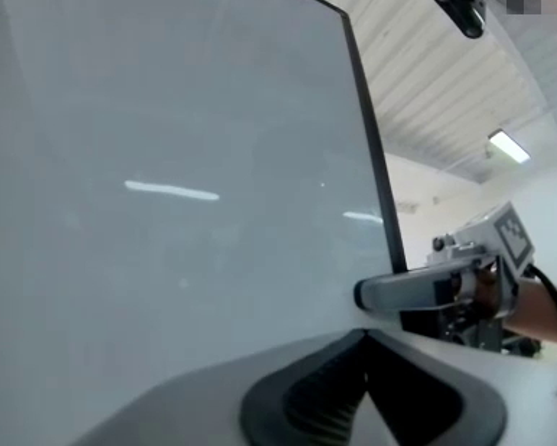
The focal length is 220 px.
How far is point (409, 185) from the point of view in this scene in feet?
9.960

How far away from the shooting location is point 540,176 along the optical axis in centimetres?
159.3

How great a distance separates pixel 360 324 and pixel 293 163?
148 mm

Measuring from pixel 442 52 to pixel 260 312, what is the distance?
6.492ft

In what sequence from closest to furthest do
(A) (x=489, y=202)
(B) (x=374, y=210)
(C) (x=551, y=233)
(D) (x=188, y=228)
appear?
(D) (x=188, y=228) < (B) (x=374, y=210) < (C) (x=551, y=233) < (A) (x=489, y=202)

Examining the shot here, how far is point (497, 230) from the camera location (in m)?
0.122

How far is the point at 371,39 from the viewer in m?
1.135

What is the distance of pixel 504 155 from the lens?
6.279 feet

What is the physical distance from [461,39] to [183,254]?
1.989 m

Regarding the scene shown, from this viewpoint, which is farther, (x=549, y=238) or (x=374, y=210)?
(x=549, y=238)

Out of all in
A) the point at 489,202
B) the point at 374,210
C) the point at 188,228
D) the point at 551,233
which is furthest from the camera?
the point at 489,202

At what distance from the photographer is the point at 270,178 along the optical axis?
0.180 metres

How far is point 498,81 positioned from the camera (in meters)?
1.058

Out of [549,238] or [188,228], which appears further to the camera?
[549,238]

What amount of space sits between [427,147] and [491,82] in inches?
43.80

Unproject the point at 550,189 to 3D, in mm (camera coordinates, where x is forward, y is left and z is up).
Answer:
(1449, -3572, 491)

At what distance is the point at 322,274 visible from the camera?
16.7cm

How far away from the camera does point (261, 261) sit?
16.3 cm

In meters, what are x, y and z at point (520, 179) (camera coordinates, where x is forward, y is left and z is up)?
(1.892, -3.452, 0.685)

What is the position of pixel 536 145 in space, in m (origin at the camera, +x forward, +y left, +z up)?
(1.509, -3.337, 1.131)

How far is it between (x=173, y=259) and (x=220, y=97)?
14.4 centimetres

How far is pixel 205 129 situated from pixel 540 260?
148.17 inches

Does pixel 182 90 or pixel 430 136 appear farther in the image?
pixel 430 136
